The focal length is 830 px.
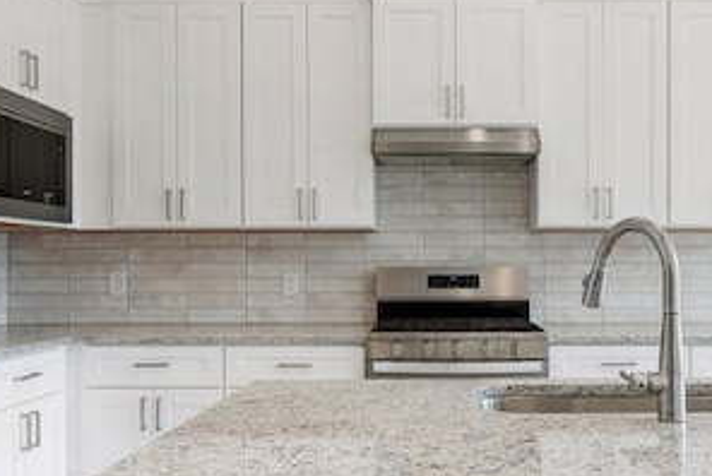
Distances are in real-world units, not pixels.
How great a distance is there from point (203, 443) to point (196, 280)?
281 centimetres

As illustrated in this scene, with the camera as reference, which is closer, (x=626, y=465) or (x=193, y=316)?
(x=626, y=465)

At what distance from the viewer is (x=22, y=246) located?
419 centimetres

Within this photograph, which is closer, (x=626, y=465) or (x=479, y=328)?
(x=626, y=465)

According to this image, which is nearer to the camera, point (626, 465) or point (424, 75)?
point (626, 465)

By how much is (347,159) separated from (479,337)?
993 millimetres

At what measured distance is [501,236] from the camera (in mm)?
3896

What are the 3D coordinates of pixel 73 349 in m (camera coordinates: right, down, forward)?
(-1.13, 0.46, 3.57)

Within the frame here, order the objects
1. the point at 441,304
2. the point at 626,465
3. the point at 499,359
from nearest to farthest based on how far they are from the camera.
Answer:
1. the point at 626,465
2. the point at 499,359
3. the point at 441,304

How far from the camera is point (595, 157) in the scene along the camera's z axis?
3.53 meters

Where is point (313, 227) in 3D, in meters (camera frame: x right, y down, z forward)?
(-0.17, -0.04, 3.72)

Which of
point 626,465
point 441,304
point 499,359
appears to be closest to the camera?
point 626,465

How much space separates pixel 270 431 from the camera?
55.2 inches

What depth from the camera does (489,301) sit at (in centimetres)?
385

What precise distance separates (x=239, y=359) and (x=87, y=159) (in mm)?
1148

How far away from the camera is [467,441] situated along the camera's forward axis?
128cm

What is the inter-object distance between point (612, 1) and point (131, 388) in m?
2.60

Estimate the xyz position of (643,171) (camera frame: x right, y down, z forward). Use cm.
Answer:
(125, -29, 350)

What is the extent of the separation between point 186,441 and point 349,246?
2.68 meters

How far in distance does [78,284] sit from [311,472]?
3.27 meters

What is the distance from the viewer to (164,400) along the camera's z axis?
350 cm

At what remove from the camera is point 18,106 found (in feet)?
10.8

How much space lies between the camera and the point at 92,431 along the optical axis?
3540 millimetres
